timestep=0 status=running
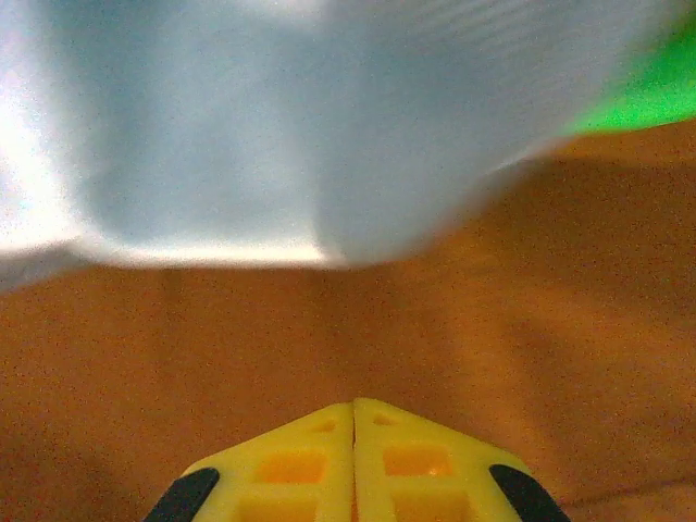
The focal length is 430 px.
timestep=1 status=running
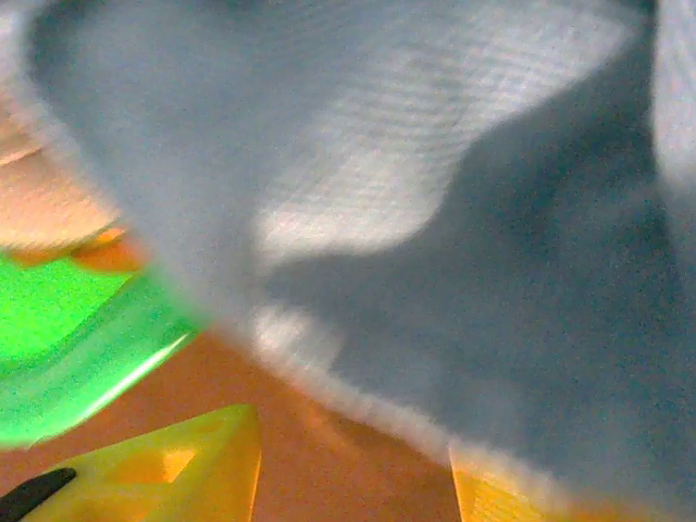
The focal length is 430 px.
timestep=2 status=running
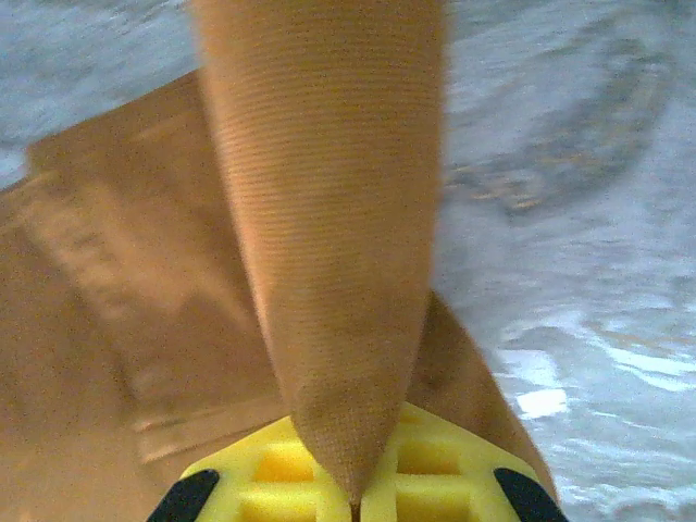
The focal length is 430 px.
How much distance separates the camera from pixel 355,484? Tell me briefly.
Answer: Pixel 355,484 sits 6.3 cm from the camera.
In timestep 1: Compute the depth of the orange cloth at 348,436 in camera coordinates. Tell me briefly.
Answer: Relative to the camera, the orange cloth at 348,436 sits at a depth of 17.8 cm.
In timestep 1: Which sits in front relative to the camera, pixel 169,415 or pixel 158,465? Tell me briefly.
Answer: Between pixel 169,415 and pixel 158,465, the one that comes first in depth is pixel 158,465.
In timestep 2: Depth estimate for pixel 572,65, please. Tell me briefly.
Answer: Pixel 572,65 lies at roughly 21.5 cm from the camera.
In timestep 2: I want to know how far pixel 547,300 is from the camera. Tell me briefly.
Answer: Measured from the camera, pixel 547,300 is 23.2 cm away.
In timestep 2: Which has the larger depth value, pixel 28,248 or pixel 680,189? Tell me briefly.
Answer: Checking pixel 28,248 against pixel 680,189, the farther from the camera turns out to be pixel 28,248.
